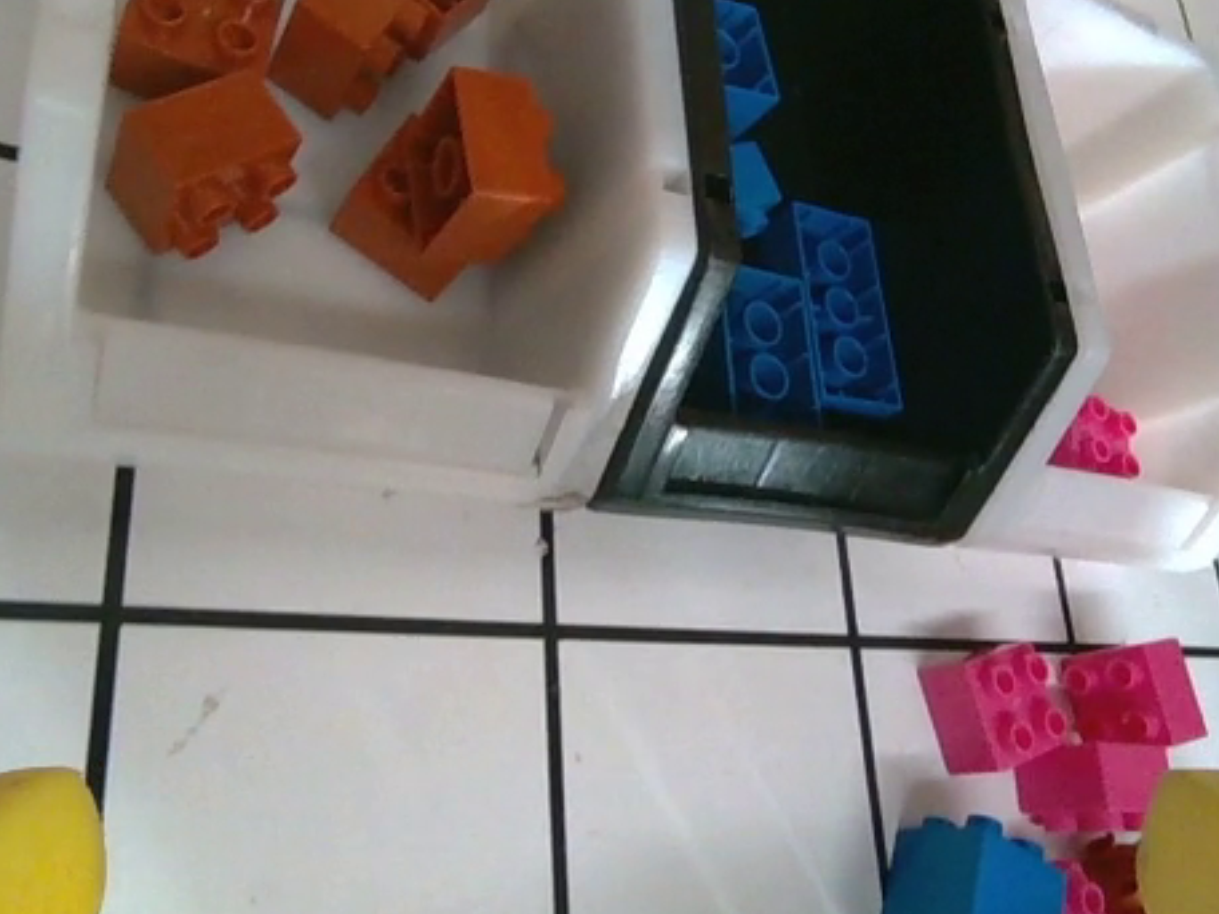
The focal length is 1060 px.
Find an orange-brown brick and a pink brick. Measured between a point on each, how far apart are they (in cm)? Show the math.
Orange-brown brick: at (199, 164), depth ≈ 21.5 cm
Pink brick: at (995, 717), depth ≈ 30.2 cm
Gap across the image ≈ 23.8 cm
Depth gap = 30.2 − 21.5 = 8.7 cm
Total distance = √(gap across the image² + depth gap²) = √(23.8² + 8.7²) = 25.3 cm
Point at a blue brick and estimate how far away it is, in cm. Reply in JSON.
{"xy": [971, 912], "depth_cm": 25.9}
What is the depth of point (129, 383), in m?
0.19
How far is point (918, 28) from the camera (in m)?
0.32
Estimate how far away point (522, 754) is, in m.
0.25
